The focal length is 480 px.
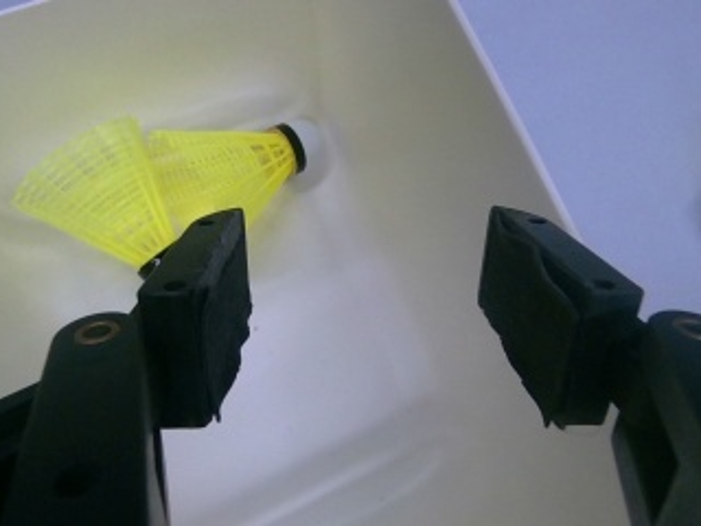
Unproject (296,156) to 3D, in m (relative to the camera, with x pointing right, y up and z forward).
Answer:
(-0.026, 0.052, 0.231)

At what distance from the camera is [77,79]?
0.676ft

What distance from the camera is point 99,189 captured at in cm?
19.3

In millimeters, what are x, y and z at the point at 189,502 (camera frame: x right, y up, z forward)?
(-76, -113, 221)

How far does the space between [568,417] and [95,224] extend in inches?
7.50

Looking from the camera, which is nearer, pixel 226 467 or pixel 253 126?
pixel 226 467

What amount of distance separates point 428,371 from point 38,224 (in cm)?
21.2

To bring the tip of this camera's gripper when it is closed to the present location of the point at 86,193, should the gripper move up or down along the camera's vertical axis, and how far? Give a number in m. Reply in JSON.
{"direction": "up", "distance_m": 0.024}

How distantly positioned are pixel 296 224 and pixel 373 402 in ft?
0.324

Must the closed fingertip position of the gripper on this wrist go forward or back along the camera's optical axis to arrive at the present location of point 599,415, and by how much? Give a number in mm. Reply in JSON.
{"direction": "back", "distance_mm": 25}

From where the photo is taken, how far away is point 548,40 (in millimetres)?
291

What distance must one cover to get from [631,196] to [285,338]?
214mm

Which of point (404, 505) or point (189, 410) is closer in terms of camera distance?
point (189, 410)

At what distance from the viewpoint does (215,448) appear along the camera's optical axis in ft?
0.742

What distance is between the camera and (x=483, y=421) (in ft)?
0.806

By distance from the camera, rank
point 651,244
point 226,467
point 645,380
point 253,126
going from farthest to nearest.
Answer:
point 651,244
point 253,126
point 226,467
point 645,380

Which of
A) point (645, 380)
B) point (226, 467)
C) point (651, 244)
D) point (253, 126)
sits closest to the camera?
point (645, 380)

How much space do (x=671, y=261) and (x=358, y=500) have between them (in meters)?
0.218

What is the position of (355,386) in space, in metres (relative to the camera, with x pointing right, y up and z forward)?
(0.003, -0.062, 0.239)

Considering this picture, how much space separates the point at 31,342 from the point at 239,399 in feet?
0.347

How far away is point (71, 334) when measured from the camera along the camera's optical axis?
7.1 cm

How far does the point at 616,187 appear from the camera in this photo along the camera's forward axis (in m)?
0.280

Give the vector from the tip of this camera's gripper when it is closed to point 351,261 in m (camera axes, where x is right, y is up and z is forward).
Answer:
(0.000, -0.004, 0.140)

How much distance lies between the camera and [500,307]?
0.102 metres

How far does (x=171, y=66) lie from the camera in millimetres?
226

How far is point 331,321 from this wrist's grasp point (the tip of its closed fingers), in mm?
140

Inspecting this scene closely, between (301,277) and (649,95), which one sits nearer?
(301,277)
